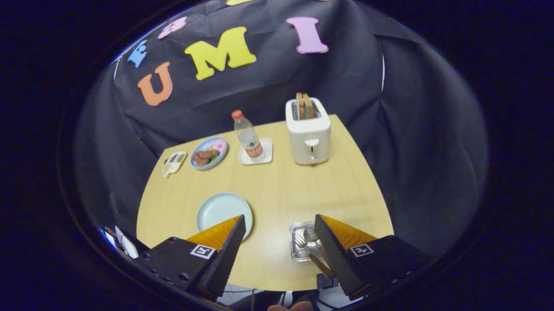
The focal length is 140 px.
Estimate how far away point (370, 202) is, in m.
0.320
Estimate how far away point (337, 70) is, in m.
0.538
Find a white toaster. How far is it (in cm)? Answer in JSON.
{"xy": [307, 131], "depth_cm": 35.1}
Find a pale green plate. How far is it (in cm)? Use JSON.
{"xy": [218, 208], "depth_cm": 40.4}
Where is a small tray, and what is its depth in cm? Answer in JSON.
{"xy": [174, 163], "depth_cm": 59.1}
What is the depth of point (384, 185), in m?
0.712
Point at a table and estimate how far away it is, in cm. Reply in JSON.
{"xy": [277, 185], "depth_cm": 43.8}
